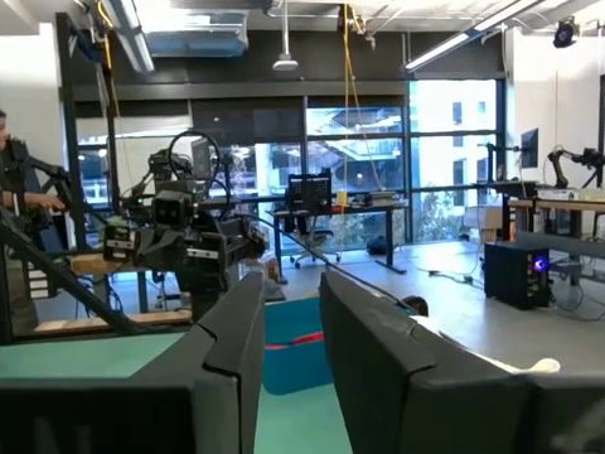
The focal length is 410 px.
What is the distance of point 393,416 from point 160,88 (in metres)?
4.48

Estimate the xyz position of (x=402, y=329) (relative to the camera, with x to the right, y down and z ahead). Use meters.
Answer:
(0.018, 0.018, 0.076)

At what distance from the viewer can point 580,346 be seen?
258.6 cm

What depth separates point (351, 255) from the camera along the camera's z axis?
480.6 cm

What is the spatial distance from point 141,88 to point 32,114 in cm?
114.2

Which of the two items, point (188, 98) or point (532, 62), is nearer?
point (188, 98)

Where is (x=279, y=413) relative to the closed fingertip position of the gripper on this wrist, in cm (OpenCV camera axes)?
(-2.9, 20.7, 38.9)

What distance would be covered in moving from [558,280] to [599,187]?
2.560ft

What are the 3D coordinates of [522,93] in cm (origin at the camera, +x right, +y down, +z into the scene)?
(236.5, -144.1, 469.5)

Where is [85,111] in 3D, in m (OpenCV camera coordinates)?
(-1.914, -1.016, 3.449)

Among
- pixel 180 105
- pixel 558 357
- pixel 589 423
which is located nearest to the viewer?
pixel 589 423

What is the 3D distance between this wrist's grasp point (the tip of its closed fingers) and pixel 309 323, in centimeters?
65.1

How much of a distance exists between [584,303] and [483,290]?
0.70 m

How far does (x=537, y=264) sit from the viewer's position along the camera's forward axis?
3255mm

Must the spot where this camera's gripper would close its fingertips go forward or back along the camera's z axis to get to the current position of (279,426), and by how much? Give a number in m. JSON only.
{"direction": "forward", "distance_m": 0.360}

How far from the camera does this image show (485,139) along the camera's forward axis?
16.778 feet

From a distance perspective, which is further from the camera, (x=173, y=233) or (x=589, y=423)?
(x=173, y=233)

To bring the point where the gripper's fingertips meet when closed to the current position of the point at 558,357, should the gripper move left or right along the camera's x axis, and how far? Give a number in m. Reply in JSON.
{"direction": "right", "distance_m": 1.431}

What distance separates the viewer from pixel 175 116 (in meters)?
4.13

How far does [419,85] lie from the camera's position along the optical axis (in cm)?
483.8

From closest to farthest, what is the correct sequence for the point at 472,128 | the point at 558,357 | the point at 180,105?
the point at 558,357
the point at 180,105
the point at 472,128

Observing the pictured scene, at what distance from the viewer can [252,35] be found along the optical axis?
426.1 cm

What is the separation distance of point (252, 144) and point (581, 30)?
3.50m

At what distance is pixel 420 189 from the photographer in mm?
4970

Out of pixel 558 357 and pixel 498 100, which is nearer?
pixel 558 357

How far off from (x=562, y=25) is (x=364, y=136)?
2.20m

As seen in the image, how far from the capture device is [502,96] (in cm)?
506.3
